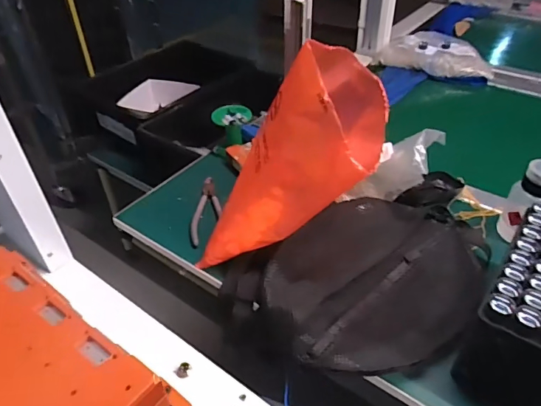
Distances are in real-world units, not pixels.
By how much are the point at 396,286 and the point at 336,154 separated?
192 millimetres

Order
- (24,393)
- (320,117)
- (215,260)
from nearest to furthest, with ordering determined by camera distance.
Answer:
(24,393)
(320,117)
(215,260)

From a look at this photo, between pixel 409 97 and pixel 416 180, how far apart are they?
57.1 centimetres

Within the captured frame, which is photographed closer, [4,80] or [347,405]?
[347,405]

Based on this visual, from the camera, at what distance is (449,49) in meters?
1.057

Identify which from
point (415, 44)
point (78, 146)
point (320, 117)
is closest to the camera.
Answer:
point (320, 117)

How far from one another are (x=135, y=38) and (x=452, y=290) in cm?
155.1

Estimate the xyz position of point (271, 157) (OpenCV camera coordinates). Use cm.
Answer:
(0.2, -5.4, 52.2)

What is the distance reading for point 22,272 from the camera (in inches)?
15.88

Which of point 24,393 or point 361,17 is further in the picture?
point 361,17

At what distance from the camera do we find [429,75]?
101.5 cm

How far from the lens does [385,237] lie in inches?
22.49

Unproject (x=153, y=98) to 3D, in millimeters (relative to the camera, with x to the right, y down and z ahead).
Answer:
(-397, -354, 1493)

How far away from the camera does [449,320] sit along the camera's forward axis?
1.650 ft

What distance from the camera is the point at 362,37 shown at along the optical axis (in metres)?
1.152

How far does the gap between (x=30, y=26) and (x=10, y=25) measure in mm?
66

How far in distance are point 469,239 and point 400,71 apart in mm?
566

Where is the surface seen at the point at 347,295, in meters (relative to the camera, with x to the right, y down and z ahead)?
(0.093, 0.113, 0.537)

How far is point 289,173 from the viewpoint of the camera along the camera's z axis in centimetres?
50.6

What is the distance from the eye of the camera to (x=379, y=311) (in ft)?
1.727

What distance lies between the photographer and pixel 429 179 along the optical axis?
0.720 metres

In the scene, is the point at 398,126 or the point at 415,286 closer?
the point at 415,286

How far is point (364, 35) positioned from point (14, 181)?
92.0 centimetres
